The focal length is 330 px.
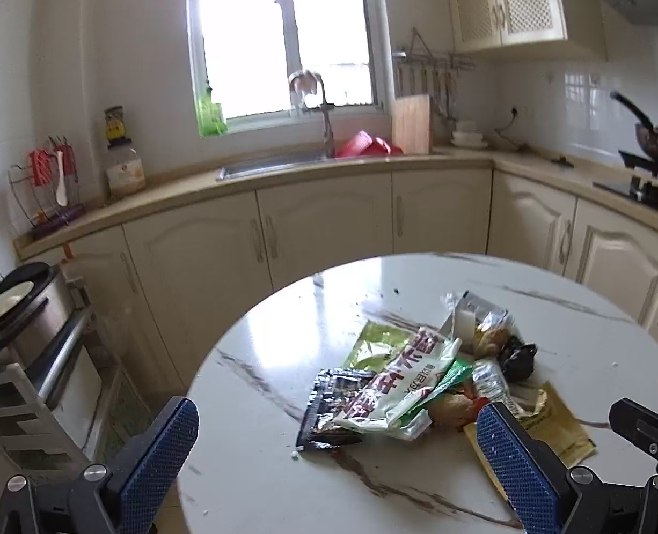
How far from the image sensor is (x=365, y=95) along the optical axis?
156.1 cm

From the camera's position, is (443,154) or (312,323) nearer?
(312,323)

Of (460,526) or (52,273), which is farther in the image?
(52,273)

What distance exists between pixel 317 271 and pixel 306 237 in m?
0.121

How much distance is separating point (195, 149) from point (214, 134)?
105 millimetres

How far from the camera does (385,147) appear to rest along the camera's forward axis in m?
1.217

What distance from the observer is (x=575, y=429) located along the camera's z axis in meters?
0.196

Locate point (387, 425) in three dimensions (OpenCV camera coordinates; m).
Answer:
(0.040, 0.108, 0.211)

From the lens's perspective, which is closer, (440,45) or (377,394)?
(377,394)

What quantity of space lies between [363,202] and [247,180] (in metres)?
0.359

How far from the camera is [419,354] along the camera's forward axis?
280 mm

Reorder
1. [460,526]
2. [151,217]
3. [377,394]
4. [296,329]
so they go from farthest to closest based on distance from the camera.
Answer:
[151,217] > [296,329] > [377,394] > [460,526]

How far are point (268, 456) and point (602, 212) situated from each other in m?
0.980

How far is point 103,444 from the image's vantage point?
67.0 centimetres

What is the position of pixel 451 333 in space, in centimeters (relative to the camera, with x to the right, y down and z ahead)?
(12.6, 6.7, 32.9)

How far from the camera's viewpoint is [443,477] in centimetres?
19.4

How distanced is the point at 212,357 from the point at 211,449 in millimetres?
128

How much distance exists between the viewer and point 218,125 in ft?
4.410

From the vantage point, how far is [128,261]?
2.954 ft

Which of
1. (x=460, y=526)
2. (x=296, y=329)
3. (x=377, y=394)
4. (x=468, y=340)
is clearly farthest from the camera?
(x=296, y=329)

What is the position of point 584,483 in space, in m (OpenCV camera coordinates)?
(0.063, 0.051, 0.052)

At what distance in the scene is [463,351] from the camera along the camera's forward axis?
0.314 meters

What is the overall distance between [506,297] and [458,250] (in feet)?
2.795
